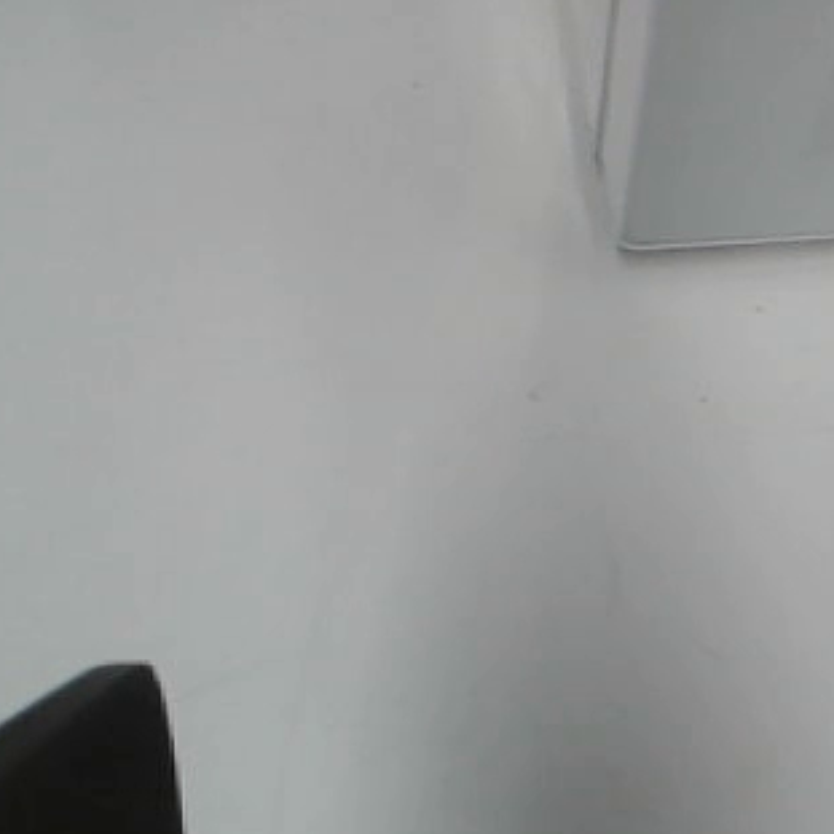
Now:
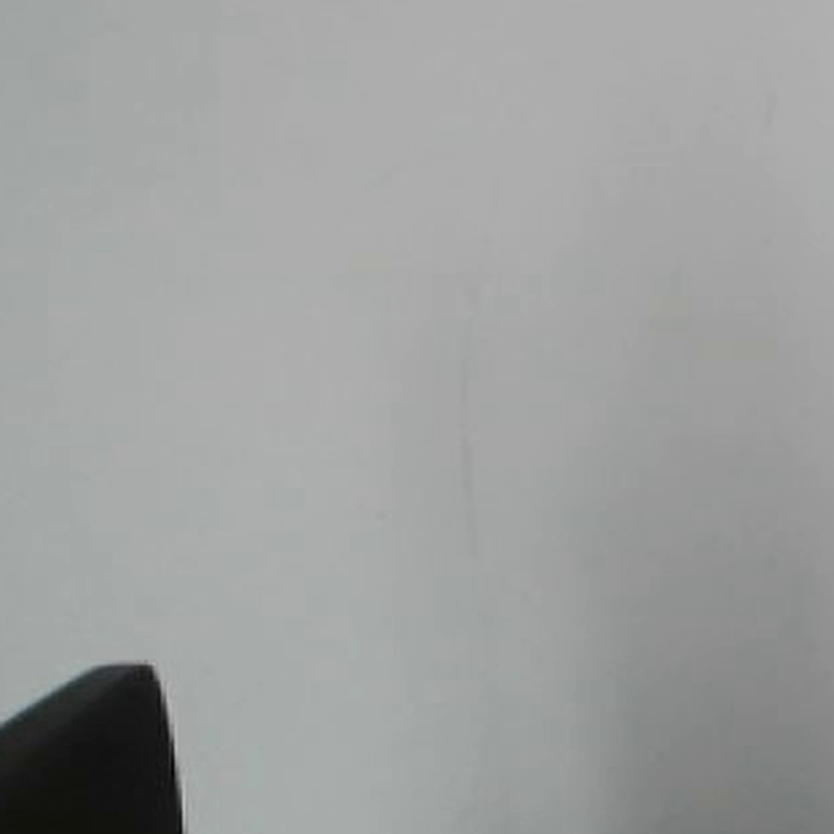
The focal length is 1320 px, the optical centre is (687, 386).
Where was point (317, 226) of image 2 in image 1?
hidden
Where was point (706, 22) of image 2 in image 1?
[538, 468]
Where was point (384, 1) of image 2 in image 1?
[154, 458]
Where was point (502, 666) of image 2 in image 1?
out of view
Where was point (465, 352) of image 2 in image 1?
out of view
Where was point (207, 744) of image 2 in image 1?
out of view
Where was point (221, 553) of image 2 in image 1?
out of view
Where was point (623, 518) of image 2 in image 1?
out of view
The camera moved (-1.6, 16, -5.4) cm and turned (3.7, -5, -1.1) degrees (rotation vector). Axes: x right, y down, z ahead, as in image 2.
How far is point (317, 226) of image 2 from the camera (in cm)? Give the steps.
Same point in image 1: hidden, so can't triangulate
Depth by eye ≈ 38.1 cm
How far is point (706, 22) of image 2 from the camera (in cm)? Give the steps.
Same point in image 1: (538, 468)
Lens distortion: small
Corrected for the turn = (538, 468) rotated by (-3.7, 5, 1.1) degrees = (651, 552)
Disparity in y = 552 − 22 = 530 px
Pixels from centre = 552 − 386 = 166 px
Depth = (focal length × move down − pixels from centre × move ahead) / disparity = (1320 × 16 − 166 × (-5.4)) / 530 = (21120 − (-896.4)) / 530 = 22016.4 / 530 = 41.5 cm
